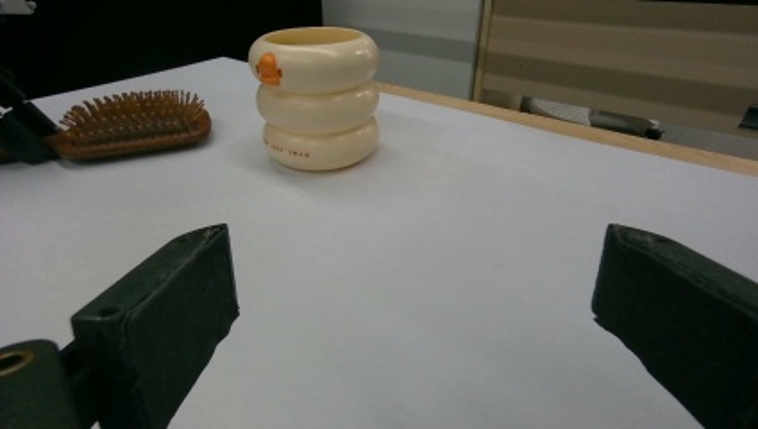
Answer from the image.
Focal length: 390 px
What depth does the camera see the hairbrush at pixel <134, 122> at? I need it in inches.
Roughly 14 in

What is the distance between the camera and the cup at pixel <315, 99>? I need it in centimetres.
Roughly 29 cm

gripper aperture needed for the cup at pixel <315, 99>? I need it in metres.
Roughly 0.10 m

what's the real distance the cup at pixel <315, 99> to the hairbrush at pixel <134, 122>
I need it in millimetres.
Roughly 189 mm

